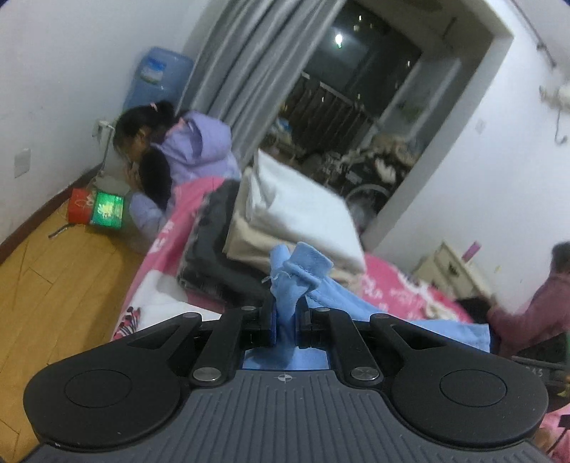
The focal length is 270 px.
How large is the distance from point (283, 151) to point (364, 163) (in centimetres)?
100.9

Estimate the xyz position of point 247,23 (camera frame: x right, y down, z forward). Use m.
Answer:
(-0.212, -1.061, 1.022)

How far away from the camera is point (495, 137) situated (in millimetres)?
1403

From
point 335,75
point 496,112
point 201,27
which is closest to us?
point 201,27

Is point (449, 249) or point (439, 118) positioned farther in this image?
point (439, 118)

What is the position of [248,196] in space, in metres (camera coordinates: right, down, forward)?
(-0.053, -0.048, 0.346)

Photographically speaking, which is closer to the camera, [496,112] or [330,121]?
[496,112]

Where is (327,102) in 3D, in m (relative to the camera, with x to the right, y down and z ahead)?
(0.443, -1.505, 2.766)

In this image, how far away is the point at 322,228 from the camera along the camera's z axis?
0.38 meters

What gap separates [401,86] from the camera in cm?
269.3

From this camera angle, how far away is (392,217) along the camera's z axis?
1855mm

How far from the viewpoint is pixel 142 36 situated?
31.38 inches

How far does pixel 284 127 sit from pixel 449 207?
139.9 centimetres

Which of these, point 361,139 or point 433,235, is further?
point 361,139

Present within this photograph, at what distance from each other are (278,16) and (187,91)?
61.7cm

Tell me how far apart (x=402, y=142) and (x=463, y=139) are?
581 mm

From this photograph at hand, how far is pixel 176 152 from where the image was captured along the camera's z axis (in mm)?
748

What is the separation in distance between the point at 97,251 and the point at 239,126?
93.2cm

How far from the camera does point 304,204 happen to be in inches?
15.70

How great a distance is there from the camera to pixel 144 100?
100.0 cm

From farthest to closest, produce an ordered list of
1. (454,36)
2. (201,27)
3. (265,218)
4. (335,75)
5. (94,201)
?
1. (335,75)
2. (454,36)
3. (201,27)
4. (94,201)
5. (265,218)

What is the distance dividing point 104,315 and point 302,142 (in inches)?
107.66

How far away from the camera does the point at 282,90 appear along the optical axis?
49.80 inches
